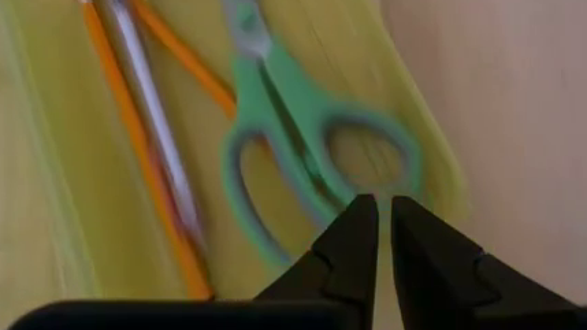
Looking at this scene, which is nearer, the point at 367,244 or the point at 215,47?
the point at 367,244

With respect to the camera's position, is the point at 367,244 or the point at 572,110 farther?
the point at 572,110

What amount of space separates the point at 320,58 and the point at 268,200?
0.07 metres

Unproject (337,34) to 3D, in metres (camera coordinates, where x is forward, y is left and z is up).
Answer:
(0.193, -0.020, 0.058)

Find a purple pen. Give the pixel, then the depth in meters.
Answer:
(155, 128), 0.212 meters

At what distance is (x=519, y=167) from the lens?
164 mm

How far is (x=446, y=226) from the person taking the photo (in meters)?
0.08

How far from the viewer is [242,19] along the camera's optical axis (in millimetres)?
202

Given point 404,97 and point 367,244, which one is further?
point 404,97

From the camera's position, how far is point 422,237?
0.260ft

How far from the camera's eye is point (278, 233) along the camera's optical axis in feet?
0.61

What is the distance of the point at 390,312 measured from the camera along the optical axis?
16.8 centimetres

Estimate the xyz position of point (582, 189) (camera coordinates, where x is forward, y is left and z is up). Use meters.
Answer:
(0.156, -0.110, -0.010)

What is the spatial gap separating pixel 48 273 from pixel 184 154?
8.9 cm

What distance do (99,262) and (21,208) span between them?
7.1 centimetres

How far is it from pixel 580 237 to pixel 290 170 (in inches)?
4.48

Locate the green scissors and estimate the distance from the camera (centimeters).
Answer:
(298, 140), 18.3 centimeters

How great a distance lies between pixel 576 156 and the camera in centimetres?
15.8

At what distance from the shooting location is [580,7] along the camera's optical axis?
0.16 meters
